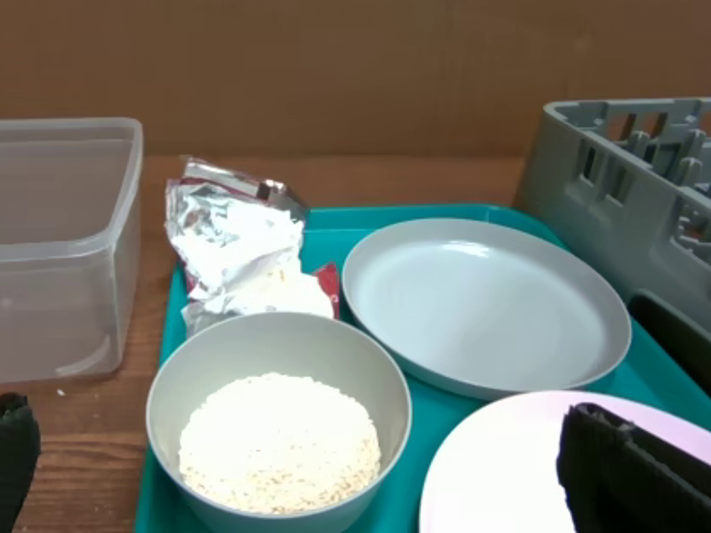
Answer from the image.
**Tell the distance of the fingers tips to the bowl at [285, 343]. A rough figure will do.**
About 0.21 metres.

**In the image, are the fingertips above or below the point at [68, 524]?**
Above.

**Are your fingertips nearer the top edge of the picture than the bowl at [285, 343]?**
No.

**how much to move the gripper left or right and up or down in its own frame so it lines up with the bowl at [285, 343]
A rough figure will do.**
Left 0.01 metres, down 0.12 metres.

